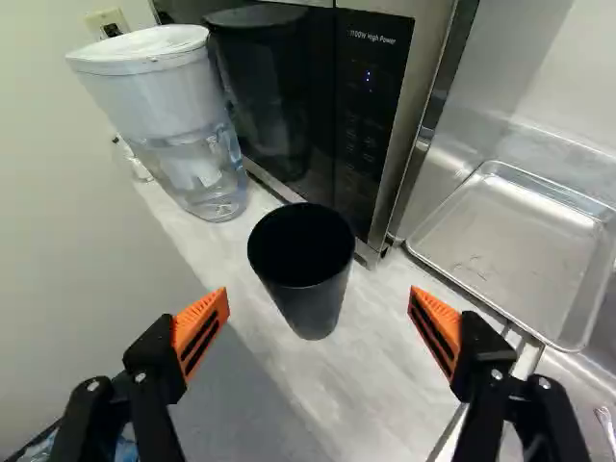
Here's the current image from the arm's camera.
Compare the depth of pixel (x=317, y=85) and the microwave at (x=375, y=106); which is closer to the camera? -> the microwave at (x=375, y=106)
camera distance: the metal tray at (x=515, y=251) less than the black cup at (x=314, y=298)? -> nope
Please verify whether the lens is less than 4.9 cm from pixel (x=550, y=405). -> nope
